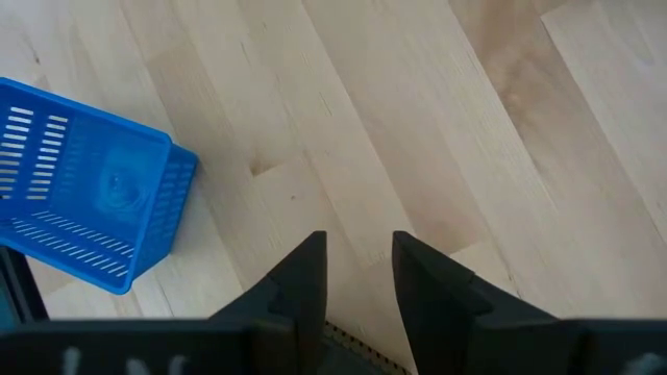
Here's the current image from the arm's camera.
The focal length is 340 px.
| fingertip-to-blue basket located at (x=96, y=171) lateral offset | 0.22 metres left |
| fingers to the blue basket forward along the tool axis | 0.19 metres |
